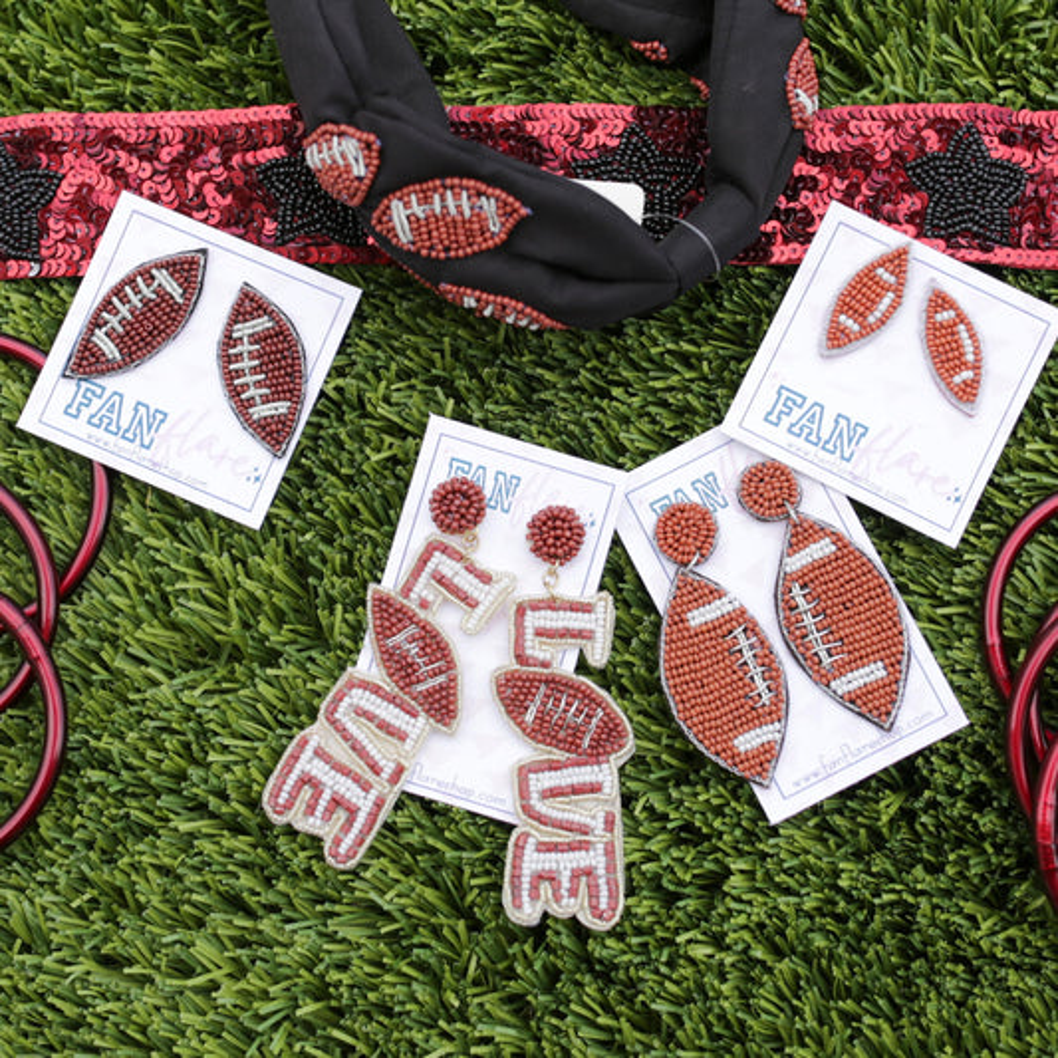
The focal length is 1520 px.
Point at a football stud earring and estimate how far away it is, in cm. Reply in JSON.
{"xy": [868, 300], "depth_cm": 40.1}
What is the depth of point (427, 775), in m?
0.397
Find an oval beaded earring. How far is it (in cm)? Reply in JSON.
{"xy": [717, 658], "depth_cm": 39.5}
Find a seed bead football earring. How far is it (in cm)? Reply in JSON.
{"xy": [568, 745], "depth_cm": 39.4}
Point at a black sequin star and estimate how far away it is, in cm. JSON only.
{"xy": [648, 177], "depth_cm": 40.7}
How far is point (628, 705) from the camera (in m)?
0.399
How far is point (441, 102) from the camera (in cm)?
40.5
